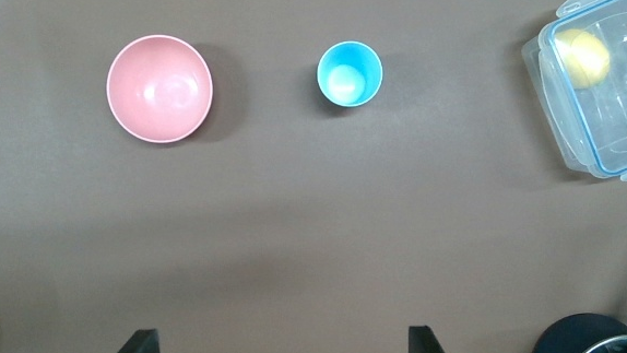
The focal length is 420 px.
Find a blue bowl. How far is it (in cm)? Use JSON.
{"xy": [349, 73], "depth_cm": 56.6}
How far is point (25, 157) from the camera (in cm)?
59.3
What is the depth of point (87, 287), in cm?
60.4
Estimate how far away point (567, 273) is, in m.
0.586
